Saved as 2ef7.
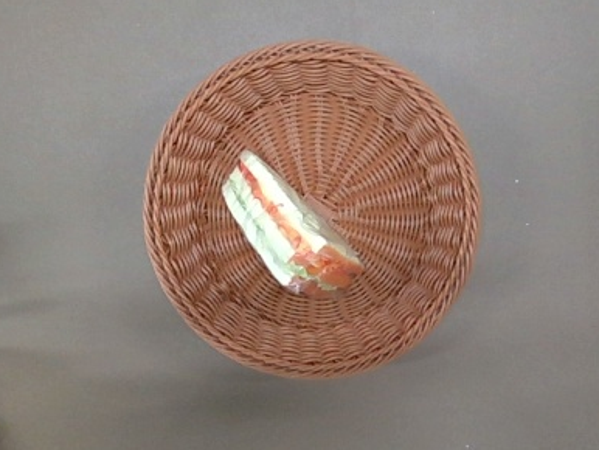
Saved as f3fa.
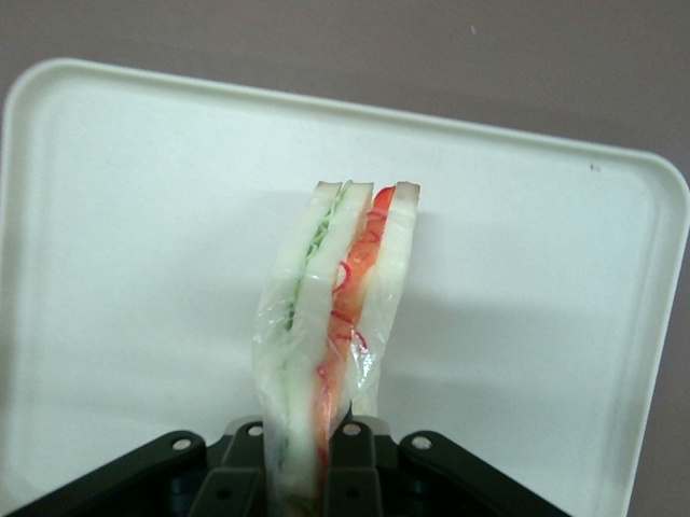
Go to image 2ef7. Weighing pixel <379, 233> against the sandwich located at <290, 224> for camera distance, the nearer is the sandwich located at <290, 224>.
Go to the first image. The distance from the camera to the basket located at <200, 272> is 57 cm.
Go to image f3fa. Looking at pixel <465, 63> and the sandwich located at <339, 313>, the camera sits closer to the sandwich located at <339, 313>.
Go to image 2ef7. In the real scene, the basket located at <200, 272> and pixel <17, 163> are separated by 20 cm, point to point.
